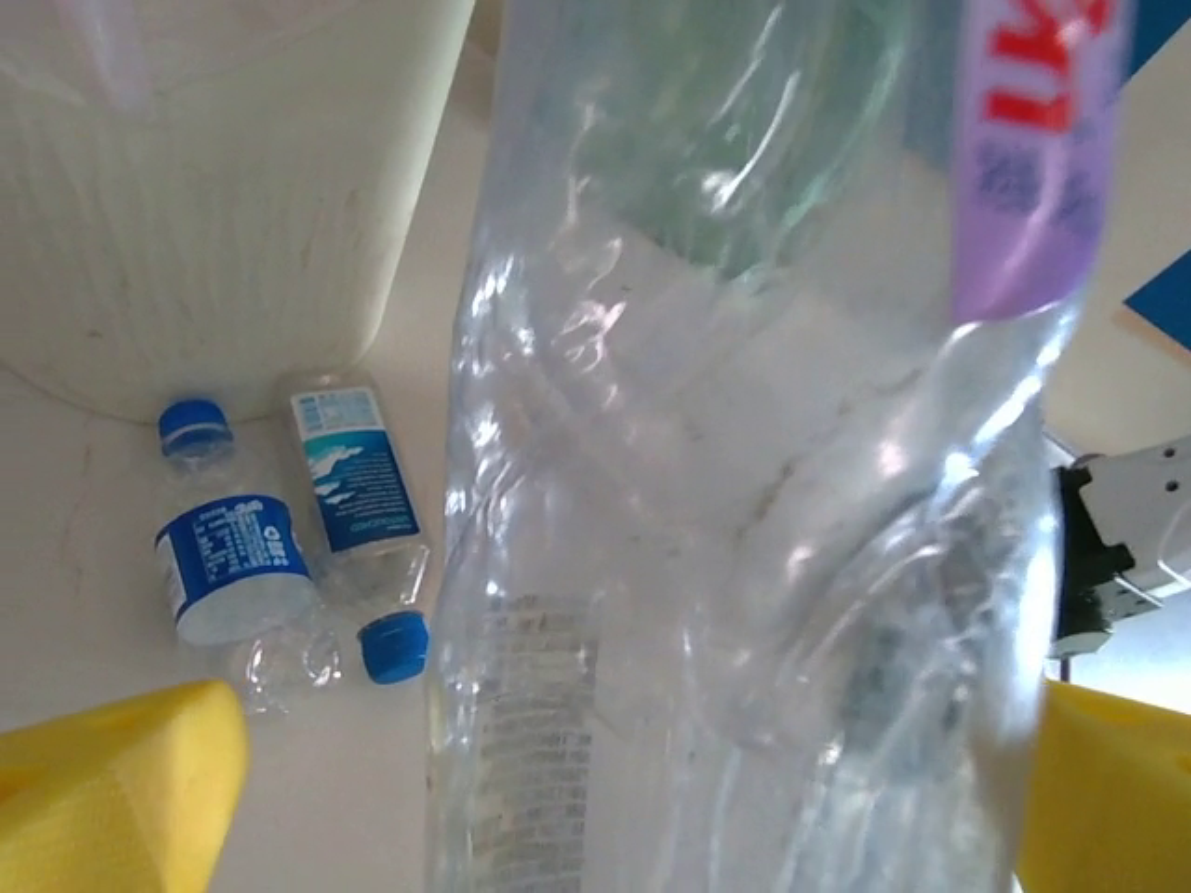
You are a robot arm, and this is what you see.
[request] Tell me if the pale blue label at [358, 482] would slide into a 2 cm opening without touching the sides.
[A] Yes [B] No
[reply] [B] No
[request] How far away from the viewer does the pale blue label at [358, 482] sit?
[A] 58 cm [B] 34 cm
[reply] [B] 34 cm
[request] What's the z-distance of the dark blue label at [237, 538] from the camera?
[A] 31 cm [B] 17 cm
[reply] [A] 31 cm
